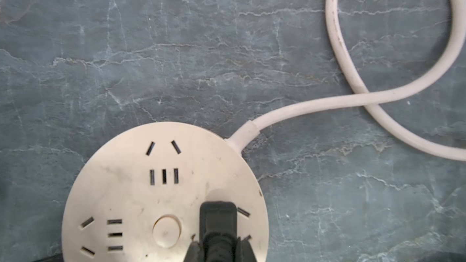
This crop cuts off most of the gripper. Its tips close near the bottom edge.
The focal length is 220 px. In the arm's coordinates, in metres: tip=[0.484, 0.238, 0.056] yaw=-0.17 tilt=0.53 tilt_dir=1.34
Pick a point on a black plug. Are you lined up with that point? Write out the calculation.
Black plug: at (217, 217)
Spot straight below the gripper: (220, 252)
Error right in the picture ≈ -0.001 m
Error up in the picture ≈ 0.011 m
Picture right, in the arm's axes = (cos(yaw), sin(yaw)) = (cos(-0.17), sin(-0.17)) = (0.986, -0.169)
Picture up, in the arm's axes = (-sin(yaw), cos(yaw)) = (0.169, 0.986)
Move = error right · picture right + error up · picture up = -0.001 · (0.986, -0.169) + 0.011 · (0.169, 0.986) = (0.001, 0.011) m
Goal = tip + move = (0.484, 0.238) + (0.001, 0.011) = (0.485, 0.249) m
Distance to move = √(0.001² + 0.011²) = 0.011 m
Lined up (within 0.02 m)? 0.011 < 0.02, so yes
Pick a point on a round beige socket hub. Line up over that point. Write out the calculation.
Round beige socket hub: at (123, 203)
Spot straight below the gripper: (220, 252)
Error right in the picture ≈ -0.050 m
Error up in the picture ≈ 0.014 m
Picture right, in the arm's axes = (cos(yaw), sin(yaw)) = (cos(-0.17), sin(-0.17)) = (0.986, -0.169)
Picture up, in the arm's axes = (-sin(yaw), cos(yaw)) = (0.169, 0.986)
Move = error right · picture right + error up · picture up = -0.050 · (0.986, -0.169) + 0.014 · (0.169, 0.986) = (-0.047, 0.022) m
Goal = tip + move = (0.484, 0.238) + (-0.047, 0.022) = (0.437, 0.260) m
Distance to move = √((-0.047)² + 0.022²) = 0.052 m
Lined up before the move (within 0.02 m)? 0.052 ≥ 0.02, so no
